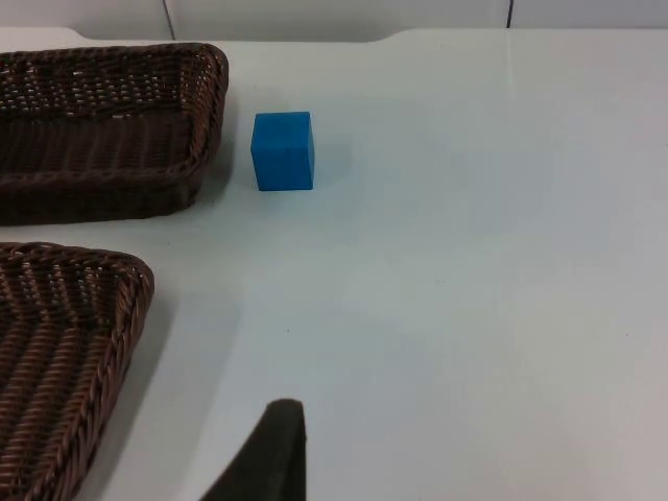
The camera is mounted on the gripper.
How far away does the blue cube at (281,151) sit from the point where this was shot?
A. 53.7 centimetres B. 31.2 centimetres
A. 53.7 centimetres
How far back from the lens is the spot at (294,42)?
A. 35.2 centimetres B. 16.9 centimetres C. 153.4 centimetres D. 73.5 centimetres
D. 73.5 centimetres
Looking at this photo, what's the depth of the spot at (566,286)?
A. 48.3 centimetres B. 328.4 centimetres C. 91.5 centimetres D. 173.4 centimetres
A. 48.3 centimetres
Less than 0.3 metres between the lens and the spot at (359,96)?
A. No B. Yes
A. No
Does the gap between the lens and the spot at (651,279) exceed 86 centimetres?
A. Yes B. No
B. No
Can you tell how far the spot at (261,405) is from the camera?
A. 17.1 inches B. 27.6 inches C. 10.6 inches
A. 17.1 inches
